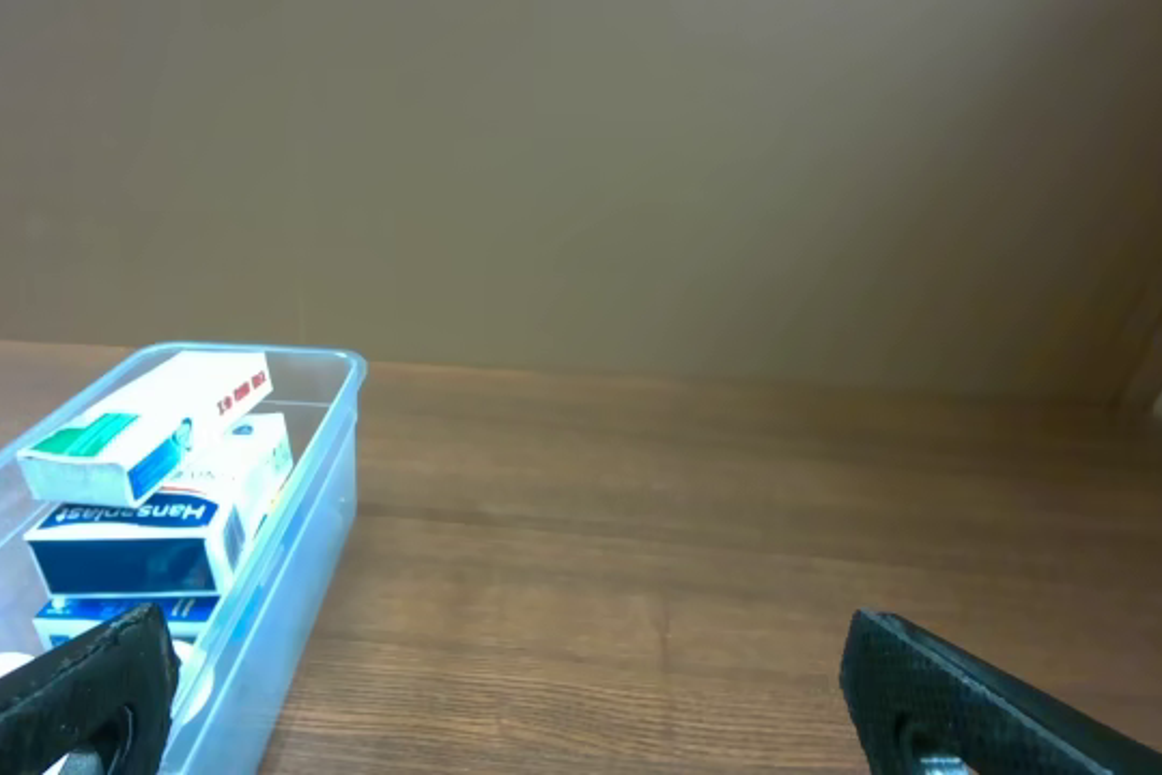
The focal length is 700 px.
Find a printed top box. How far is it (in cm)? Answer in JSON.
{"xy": [100, 463], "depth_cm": 28.2}
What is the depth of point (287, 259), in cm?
59.6
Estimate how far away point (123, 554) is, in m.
0.287
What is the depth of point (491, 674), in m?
0.324
